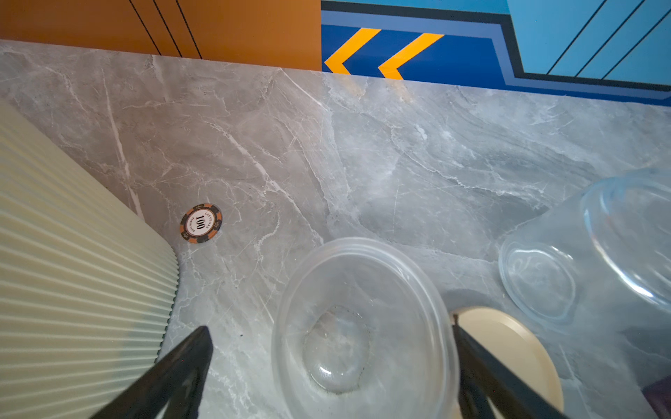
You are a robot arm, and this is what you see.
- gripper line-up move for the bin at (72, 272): left: 12 cm, up: 1 cm
